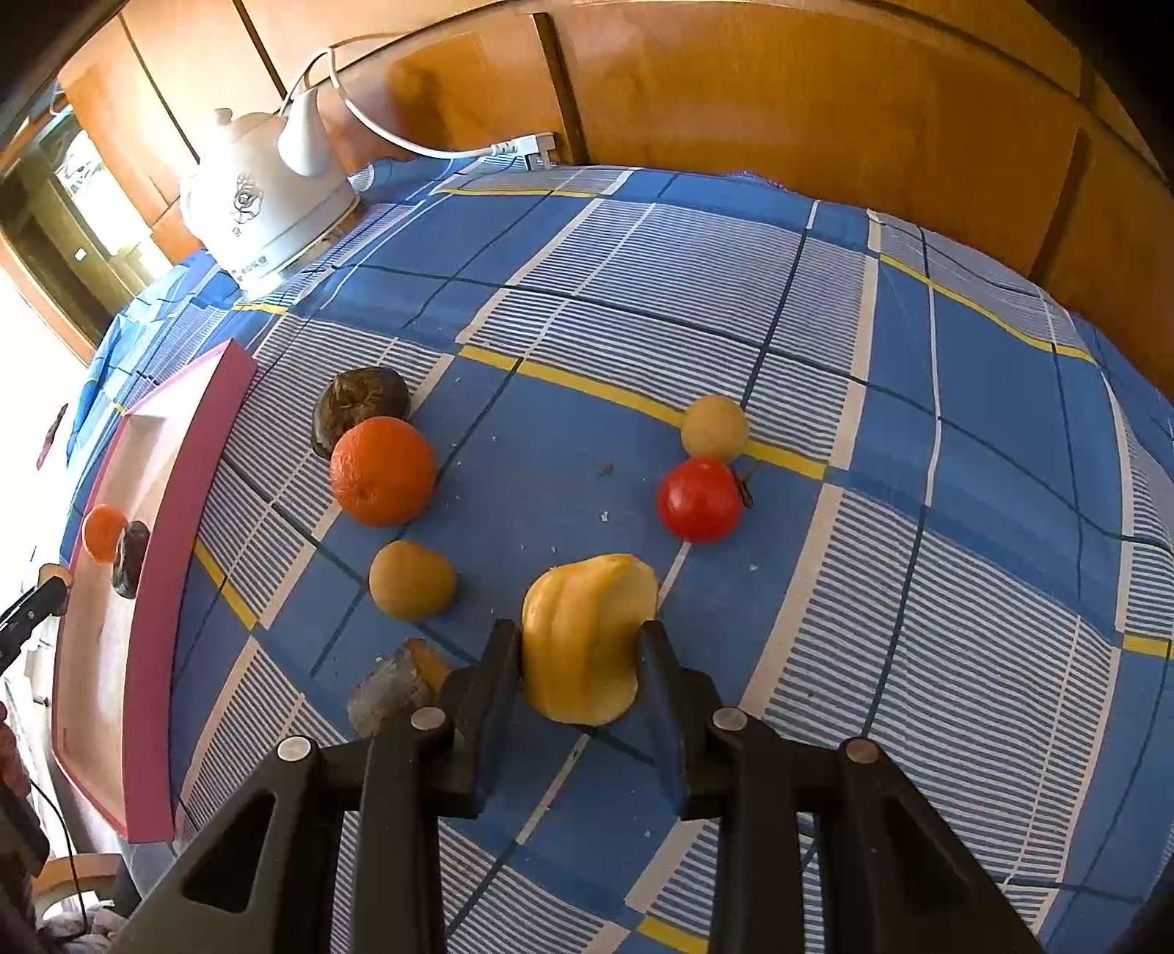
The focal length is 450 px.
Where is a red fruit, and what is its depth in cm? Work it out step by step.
Position in the image: (698, 501)
Endpoints: (661, 520), (736, 482)
Size in the image = √((736 − 661)² + (520 − 482)²) = 84 px
True size ≈ 2.5 cm
Distance = focal length × true size ÷ size in the image = 450 × 2.5 ÷ 84 = 13.4 cm
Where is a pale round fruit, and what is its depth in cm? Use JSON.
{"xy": [413, 581], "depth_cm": 13.2}
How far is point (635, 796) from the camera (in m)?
0.110
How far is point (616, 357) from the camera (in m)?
0.178
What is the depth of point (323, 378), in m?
0.213
